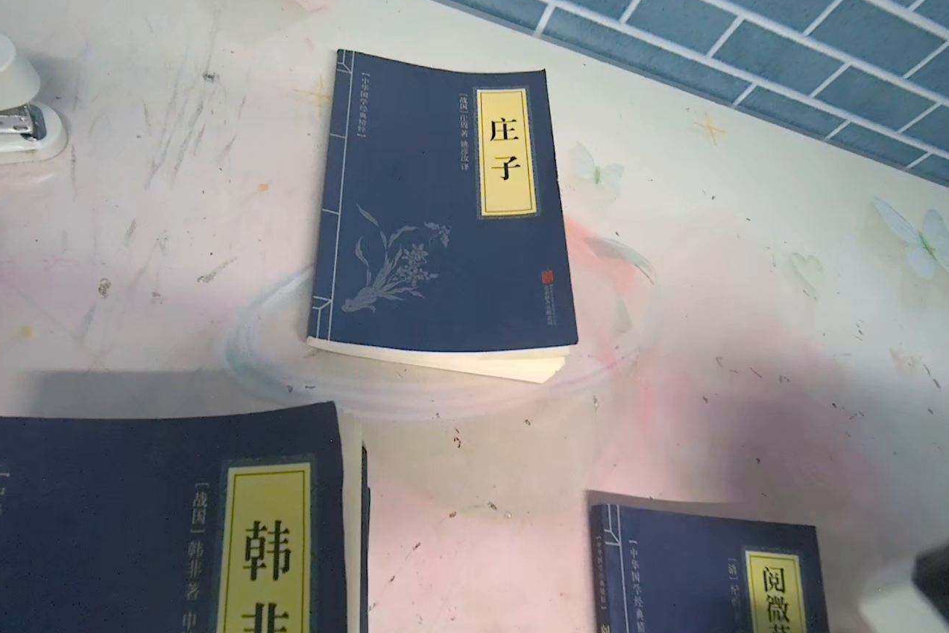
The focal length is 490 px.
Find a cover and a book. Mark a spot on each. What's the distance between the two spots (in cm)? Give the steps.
Cover: at (718, 582), depth: about 25.7 cm
Book: at (440, 286), depth: about 25.1 cm
Gap in the image plane: about 20.4 cm
Depth gap = 25.7 - 25.1 = 0.6 cm
Straight-line distance = sqrt(gap in the image plane^2 + depth gap^2) = sqrt(20.4^2 + 0.6^2) = 20.4 cm
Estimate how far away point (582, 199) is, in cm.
33.2
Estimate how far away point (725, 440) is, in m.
0.299
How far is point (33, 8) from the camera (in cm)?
25.4
